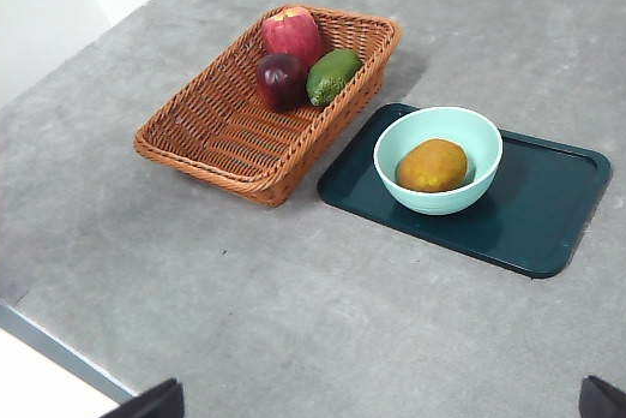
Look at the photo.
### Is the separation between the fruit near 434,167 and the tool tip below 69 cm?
Yes.

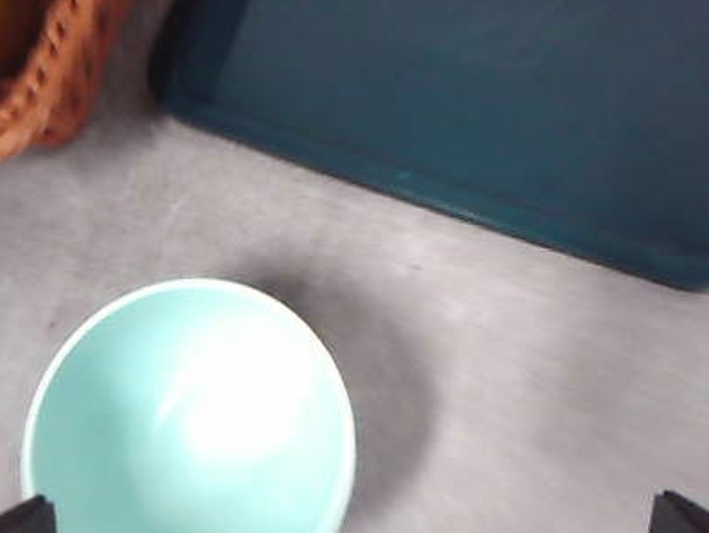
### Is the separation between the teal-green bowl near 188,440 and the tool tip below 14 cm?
No.

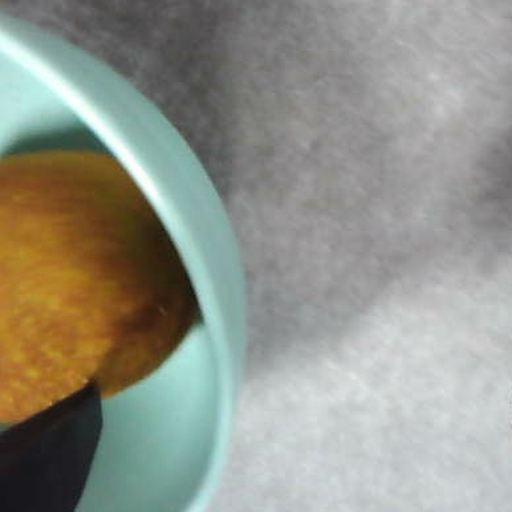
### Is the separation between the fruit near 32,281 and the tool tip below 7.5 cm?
Yes.

